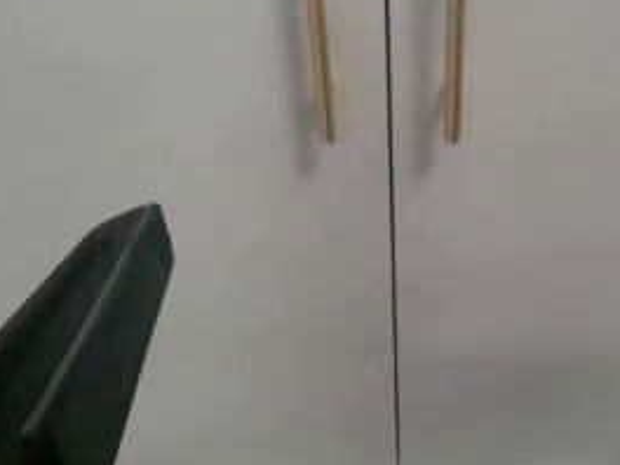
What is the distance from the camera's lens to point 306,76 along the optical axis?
0.50 metres

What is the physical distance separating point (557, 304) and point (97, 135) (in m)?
0.38

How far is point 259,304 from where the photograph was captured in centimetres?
63.8

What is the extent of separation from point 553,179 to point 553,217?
0.04 metres

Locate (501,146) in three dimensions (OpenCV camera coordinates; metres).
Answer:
(0.134, -0.060, 0.523)

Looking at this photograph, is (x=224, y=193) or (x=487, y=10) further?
(x=224, y=193)

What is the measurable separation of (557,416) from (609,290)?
173 millimetres

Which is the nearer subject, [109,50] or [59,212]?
[109,50]

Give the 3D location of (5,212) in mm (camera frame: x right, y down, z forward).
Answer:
(-222, -14, 594)

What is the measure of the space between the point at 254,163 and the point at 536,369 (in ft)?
1.05

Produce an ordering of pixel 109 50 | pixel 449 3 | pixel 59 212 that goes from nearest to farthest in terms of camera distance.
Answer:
pixel 449 3 < pixel 109 50 < pixel 59 212

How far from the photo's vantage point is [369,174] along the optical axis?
54.7 cm

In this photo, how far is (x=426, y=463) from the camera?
77.5 centimetres

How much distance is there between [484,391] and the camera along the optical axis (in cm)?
69.4

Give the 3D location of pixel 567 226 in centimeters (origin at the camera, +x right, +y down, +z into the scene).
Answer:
(19.7, -0.5, 56.5)

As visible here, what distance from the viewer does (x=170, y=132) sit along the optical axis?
53.8 cm

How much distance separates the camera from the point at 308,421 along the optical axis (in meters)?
0.74

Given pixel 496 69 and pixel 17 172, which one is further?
pixel 17 172

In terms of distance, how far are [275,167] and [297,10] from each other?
0.12 m

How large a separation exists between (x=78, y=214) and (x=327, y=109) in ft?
0.73

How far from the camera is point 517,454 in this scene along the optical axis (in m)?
0.76

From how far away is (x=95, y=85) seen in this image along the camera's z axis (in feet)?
1.70

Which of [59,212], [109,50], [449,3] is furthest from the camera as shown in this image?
[59,212]
